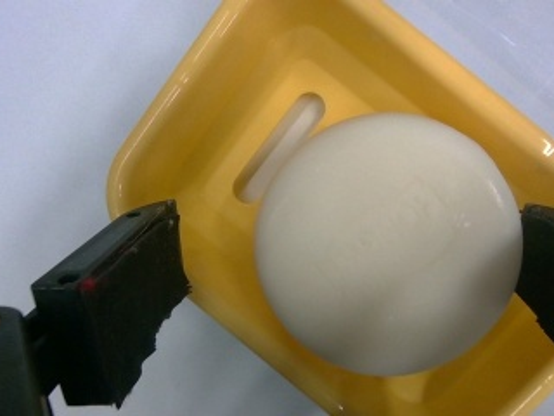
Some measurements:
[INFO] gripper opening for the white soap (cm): 5.8
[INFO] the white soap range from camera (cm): 8.4
